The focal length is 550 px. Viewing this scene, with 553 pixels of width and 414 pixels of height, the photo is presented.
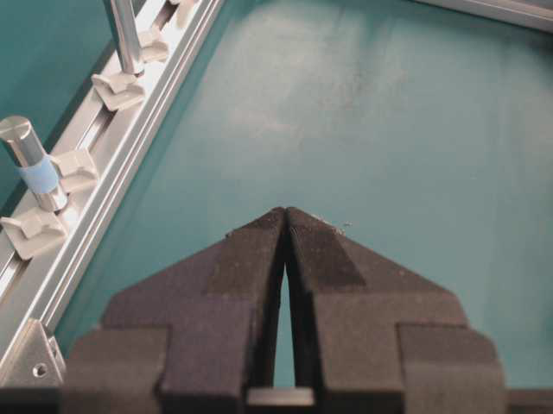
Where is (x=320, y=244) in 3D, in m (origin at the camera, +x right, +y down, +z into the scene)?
(0.011, 0.008, 0.110)

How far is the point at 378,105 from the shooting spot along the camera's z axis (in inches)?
12.22

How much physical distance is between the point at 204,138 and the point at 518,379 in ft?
0.62

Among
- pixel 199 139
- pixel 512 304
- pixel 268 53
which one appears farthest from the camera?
pixel 268 53

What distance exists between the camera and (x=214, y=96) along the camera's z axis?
308mm

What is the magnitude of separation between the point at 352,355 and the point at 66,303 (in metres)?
0.20

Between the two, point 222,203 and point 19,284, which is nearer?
point 19,284

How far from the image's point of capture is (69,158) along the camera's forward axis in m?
0.24

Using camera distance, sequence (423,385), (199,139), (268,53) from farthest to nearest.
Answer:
(268,53), (199,139), (423,385)

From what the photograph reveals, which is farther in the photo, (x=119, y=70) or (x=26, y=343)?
(x=119, y=70)

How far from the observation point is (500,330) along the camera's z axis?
0.811 ft

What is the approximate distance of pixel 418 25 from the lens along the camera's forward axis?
0.34m

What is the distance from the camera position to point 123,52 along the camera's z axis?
258mm

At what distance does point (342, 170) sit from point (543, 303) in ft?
0.38

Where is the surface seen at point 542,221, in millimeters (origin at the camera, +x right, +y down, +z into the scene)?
(140, 9, 277)

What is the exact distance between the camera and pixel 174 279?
0.09 m

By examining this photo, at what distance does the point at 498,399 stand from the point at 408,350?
1.2cm

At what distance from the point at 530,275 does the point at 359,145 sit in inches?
4.20

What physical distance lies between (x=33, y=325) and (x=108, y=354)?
160 mm

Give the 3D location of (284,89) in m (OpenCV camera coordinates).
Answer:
(0.010, -0.065, 0.313)

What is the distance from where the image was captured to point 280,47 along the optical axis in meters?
0.33

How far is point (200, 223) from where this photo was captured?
267 millimetres

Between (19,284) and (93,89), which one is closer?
(19,284)
